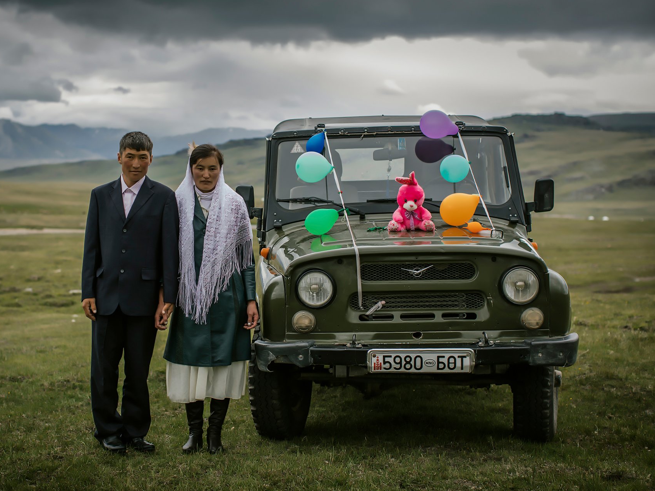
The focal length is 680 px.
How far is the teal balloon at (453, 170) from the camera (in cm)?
547.3
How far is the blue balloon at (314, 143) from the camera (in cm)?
572.3
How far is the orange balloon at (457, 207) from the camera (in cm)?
493.8
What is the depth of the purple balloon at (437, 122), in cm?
560.2
